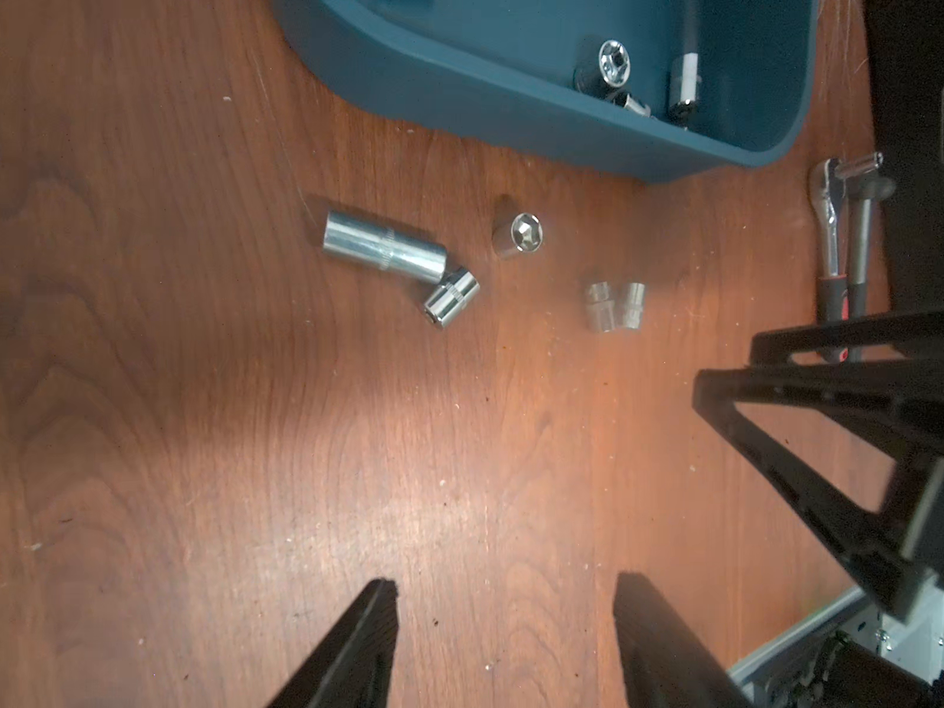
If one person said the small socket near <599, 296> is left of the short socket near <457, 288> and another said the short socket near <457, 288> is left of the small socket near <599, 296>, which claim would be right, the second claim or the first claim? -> the second claim
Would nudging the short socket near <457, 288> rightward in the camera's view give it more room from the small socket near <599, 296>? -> no
